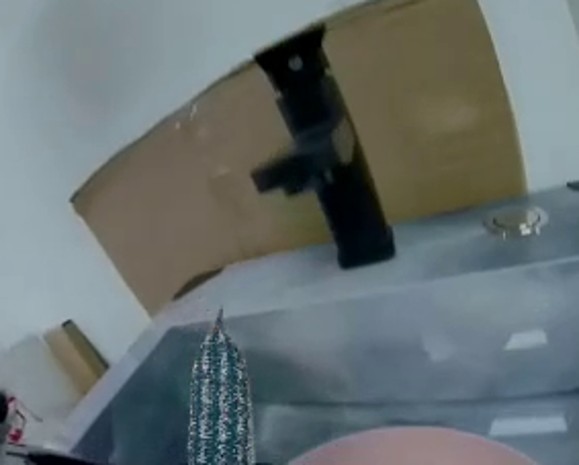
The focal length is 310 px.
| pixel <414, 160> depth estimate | 285 millimetres |
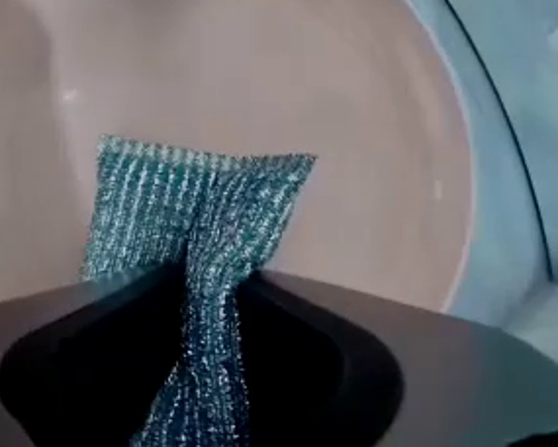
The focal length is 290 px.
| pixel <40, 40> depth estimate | 89 millimetres |
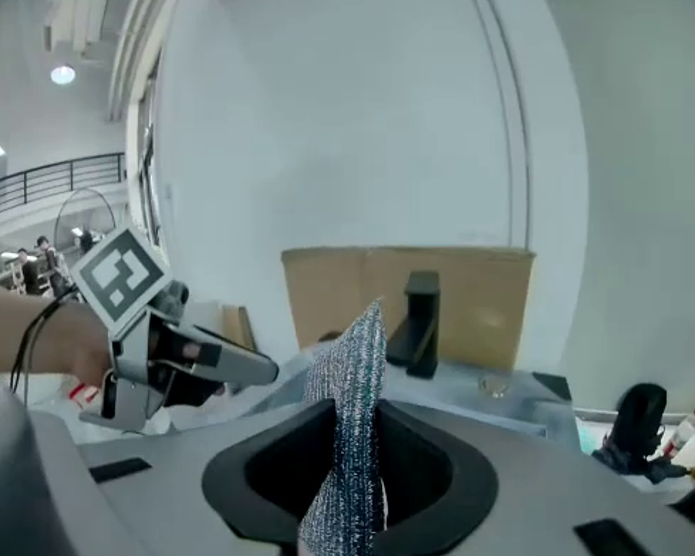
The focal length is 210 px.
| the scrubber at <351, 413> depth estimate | 93 millimetres |
